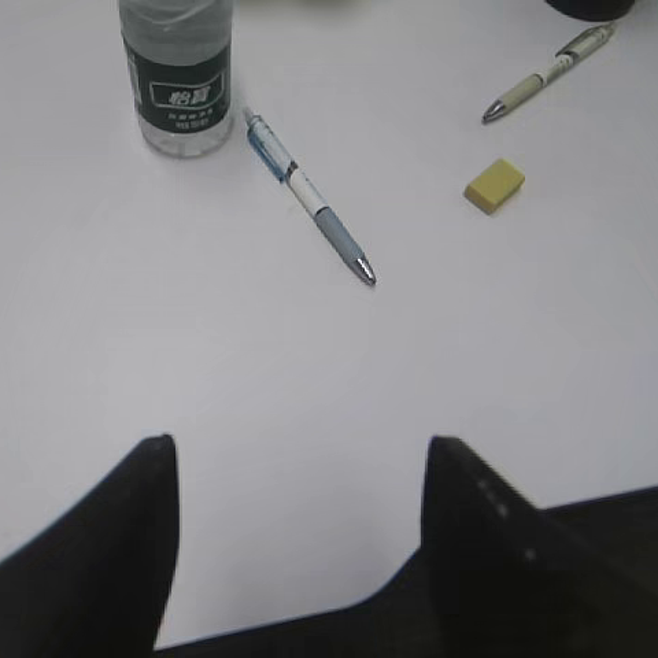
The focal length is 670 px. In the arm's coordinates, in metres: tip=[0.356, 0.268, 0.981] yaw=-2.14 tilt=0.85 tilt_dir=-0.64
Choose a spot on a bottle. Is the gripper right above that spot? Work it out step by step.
Bottle: at (178, 40)
Where the gripper would land: (255, 598)
Error right in the image: about -0.048 m
Error up in the image: about 0.247 m
Image right, in the arm's axes = (cos(yaw), sin(yaw)) = (cos(-2.14), sin(-2.14)) = (-0.539, -0.842)
Image up, in the arm's axes = (-sin(yaw), cos(yaw)) = (0.842, -0.539)
Move = error right * image right + error up * image up = -0.048 * (-0.539, -0.842) + 0.247 * (0.842, -0.539) = (0.234, -0.093) m
Target = tip + move = (0.356, 0.268) + (0.234, -0.093) = (0.590, 0.175) m
Distance to move = sqrt(0.234^2 + (-0.093)^2) = 0.252 m
Lined up (within 0.02 m)? 0.252 >= 0.02, so no
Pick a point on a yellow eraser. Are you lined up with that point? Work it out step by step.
Yellow eraser: at (501, 178)
Where the gripper would land: (255, 598)
Error right in the image: about 0.145 m
Error up in the image: about 0.240 m
Image right, in the arm's axes = (cos(yaw), sin(yaw)) = (cos(-2.14), sin(-2.14)) = (-0.539, -0.842)
Image up, in the arm's axes = (-sin(yaw), cos(yaw)) = (0.842, -0.539)
Move = error right * image right + error up * image up = 0.145 * (-0.539, -0.842) + 0.240 * (0.842, -0.539) = (0.124, -0.251) m
Target = tip + move = (0.356, 0.268) + (0.124, -0.251) = (0.480, 0.017) m
Distance to move = sqrt(0.124^2 + (-0.251)^2) = 0.280 m
Lined up (within 0.02 m)? 0.280 >= 0.02, so no
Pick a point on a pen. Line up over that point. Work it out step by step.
Pen: at (263, 140)
Where the gripper would land: (255, 598)
Error right in the image: about -0.002 m
Error up in the image: about 0.265 m
Image right, in the arm's axes = (cos(yaw), sin(yaw)) = (cos(-2.14), sin(-2.14)) = (-0.539, -0.842)
Image up, in the arm's axes = (-sin(yaw), cos(yaw)) = (0.842, -0.539)
Move = error right * image right + error up * image up = -0.002 * (-0.539, -0.842) + 0.265 * (0.842, -0.539) = (0.224, -0.141) m
Target = tip + move = (0.356, 0.268) + (0.224, -0.141) = (0.580, 0.127) m
Distance to move = sqrt(0.224^2 + (-0.141)^2) = 0.265 m
Lined up already (within 0.02 m)? 0.265 >= 0.02, so no
